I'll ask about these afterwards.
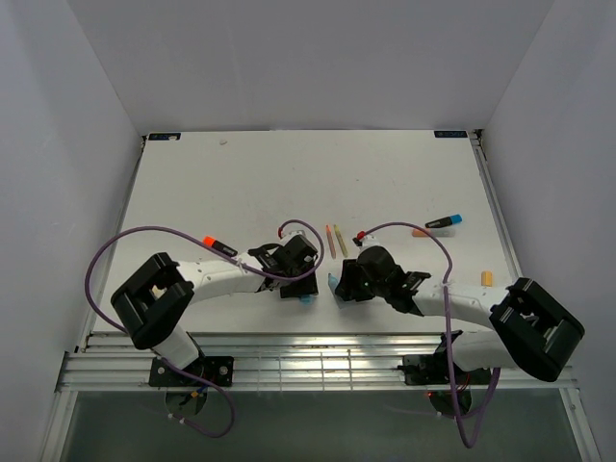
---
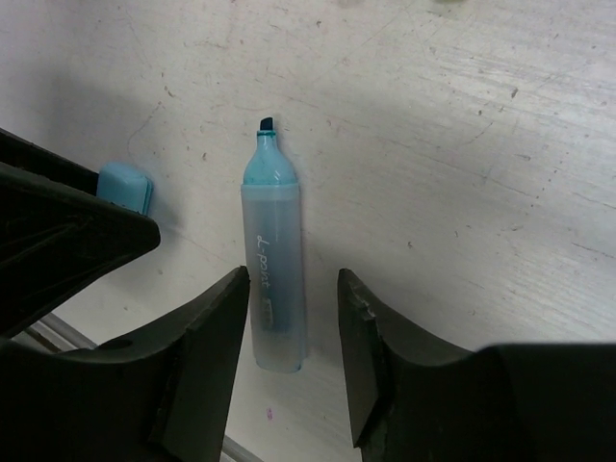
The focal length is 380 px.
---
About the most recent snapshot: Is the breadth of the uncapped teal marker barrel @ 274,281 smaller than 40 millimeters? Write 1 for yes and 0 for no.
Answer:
1
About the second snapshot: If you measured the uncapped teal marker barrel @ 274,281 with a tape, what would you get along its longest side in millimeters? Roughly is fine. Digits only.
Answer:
102
